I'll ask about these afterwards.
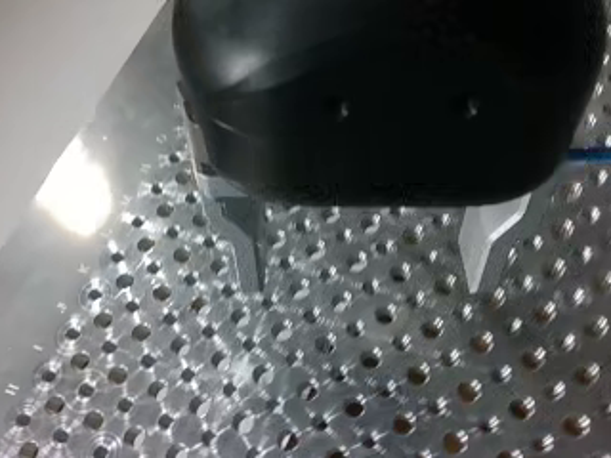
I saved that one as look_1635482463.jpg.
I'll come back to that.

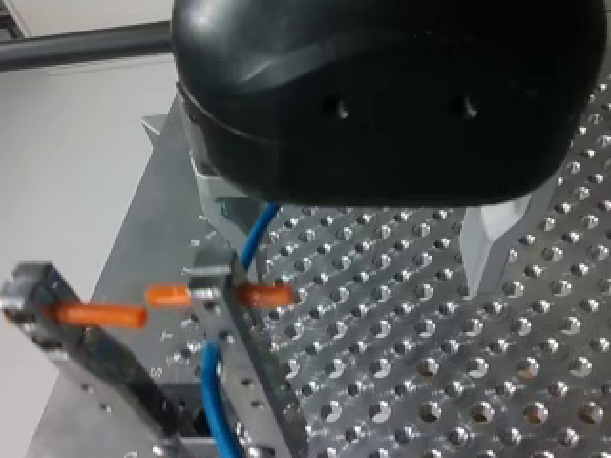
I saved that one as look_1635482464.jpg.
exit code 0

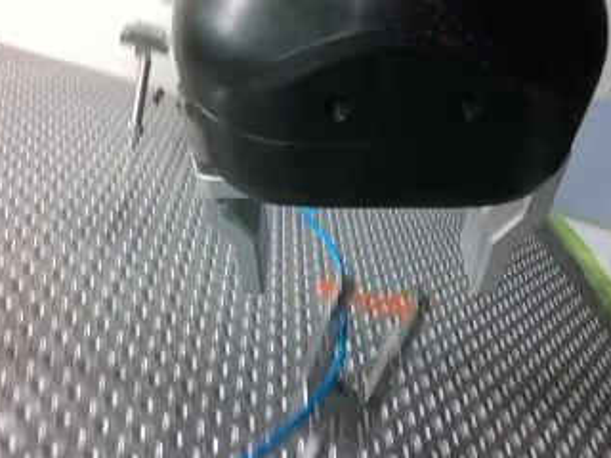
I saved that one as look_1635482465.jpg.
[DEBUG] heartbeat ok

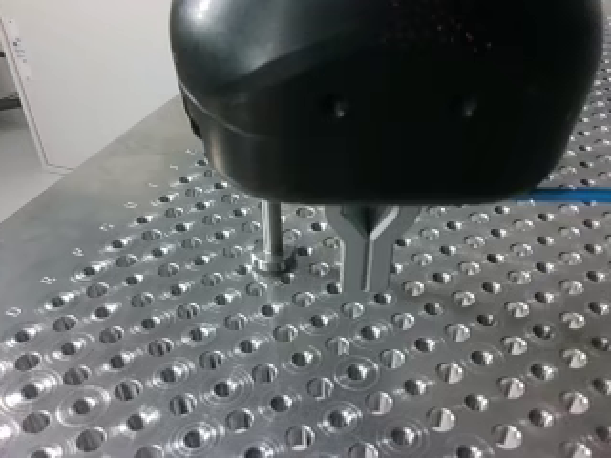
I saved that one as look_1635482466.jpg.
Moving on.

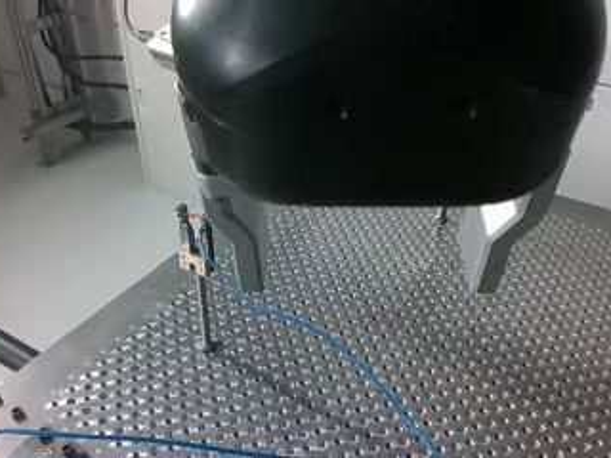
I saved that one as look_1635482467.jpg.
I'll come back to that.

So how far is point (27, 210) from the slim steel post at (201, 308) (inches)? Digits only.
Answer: 67.1
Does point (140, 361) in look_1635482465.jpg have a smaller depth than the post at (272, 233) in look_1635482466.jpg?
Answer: no
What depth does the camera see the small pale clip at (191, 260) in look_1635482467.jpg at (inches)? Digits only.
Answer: 20.6
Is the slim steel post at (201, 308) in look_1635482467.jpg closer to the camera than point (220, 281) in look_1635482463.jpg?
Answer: no
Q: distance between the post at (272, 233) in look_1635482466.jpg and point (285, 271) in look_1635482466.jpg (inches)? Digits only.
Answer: 0.7
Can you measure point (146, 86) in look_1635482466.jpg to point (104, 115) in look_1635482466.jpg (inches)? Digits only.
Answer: 6.7
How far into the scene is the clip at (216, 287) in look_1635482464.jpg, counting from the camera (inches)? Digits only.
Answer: 2.9
